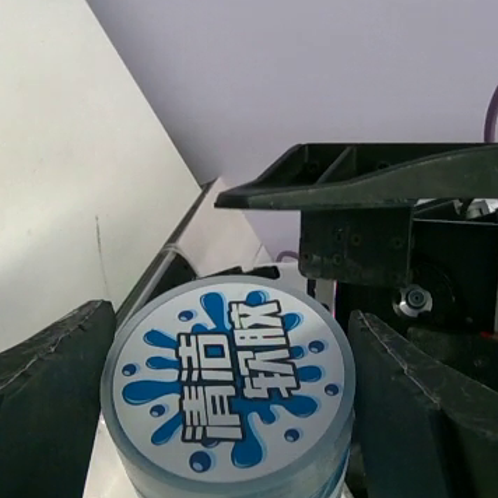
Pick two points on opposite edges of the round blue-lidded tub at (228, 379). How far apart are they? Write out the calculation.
Real span ≈ 5.7 cm
Edges: (105, 418), (349, 438)
Apparent span = √((349 - 105)² + (438 - 418)²) = 245 px
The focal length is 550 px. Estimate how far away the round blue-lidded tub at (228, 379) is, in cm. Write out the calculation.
Distance = focal length × real span / apparent span = 550 × 5.7 / 245 = 12.8 cm
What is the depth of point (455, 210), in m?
0.258
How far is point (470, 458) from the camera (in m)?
0.065
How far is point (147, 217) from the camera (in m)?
0.657
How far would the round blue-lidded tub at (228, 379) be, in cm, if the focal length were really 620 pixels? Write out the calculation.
Distance = focal length × real span / apparent span = 620 × 5.7 / 245 = 14.4 cm
